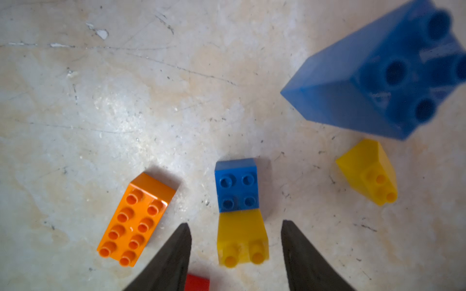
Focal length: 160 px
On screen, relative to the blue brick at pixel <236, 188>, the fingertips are lower.
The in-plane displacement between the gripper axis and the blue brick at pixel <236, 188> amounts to 0.1 centimeters right and 0.5 centimeters up.
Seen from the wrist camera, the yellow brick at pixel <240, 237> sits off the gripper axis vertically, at 0.7 centimeters down.
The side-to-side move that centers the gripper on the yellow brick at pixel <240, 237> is 0.3 centimeters right.
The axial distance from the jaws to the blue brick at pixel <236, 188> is 3.3 centimeters.
